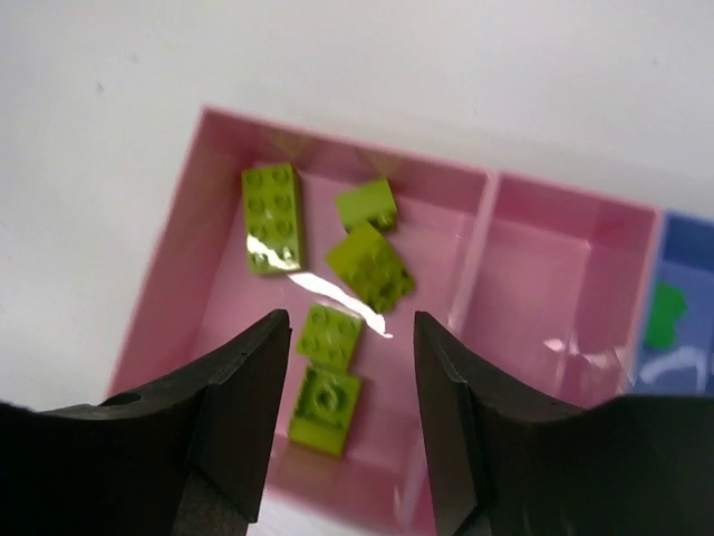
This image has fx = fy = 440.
<question>gripper to the dark green brick near x=666, y=316: go left or go right?</question>
<answer>For the dark green brick near x=666, y=316, it's right.</answer>
<question>How far forward is the dark green brick near x=666, y=316, measured from the fingertips along where the gripper points?</question>
<answer>Something like 4 centimetres.</answer>
<question>How far ahead of your fingertips is the blue bin near x=681, y=239, counting only the way the gripper faces?</question>
<answer>Around 7 centimetres forward.</answer>
<question>Which way should the end effector shift to line up with the blue bin near x=681, y=239, left or right?</question>
<answer>From what I can see, right.</answer>
